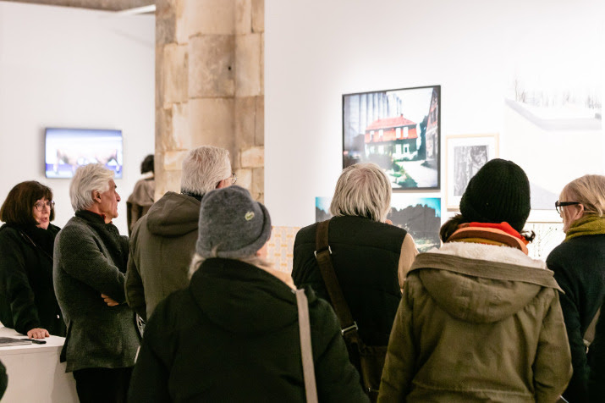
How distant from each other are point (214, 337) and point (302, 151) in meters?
4.49

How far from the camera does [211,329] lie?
1.85m

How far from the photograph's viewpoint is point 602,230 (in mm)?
3039

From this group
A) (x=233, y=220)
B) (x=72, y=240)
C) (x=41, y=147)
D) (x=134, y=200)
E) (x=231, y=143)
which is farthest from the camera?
(x=41, y=147)

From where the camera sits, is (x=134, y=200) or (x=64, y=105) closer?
(x=134, y=200)

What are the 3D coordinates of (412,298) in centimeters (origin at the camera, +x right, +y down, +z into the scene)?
(36, 32, 231)

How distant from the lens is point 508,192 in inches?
95.0

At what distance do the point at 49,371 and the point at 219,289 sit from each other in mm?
2183

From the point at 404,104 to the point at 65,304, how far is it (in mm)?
2937

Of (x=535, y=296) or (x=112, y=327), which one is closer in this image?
(x=535, y=296)

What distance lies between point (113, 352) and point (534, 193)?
2833mm

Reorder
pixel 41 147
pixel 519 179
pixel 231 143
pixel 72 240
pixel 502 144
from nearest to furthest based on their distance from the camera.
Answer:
pixel 519 179 → pixel 72 240 → pixel 502 144 → pixel 231 143 → pixel 41 147

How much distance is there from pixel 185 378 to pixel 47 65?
1036 cm

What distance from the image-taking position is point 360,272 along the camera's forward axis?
2.96m

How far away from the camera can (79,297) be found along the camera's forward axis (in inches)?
145

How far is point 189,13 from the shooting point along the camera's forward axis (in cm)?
724

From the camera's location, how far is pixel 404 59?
5.44m

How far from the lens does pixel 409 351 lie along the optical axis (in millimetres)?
2342

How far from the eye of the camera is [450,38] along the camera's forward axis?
516 cm

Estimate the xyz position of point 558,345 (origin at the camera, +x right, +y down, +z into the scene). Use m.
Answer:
(0.80, 0.45, 2.23)

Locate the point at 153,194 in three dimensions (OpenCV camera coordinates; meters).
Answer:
(-1.85, -0.09, 8.84)

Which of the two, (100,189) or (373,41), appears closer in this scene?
(100,189)

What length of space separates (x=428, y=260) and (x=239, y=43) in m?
5.33
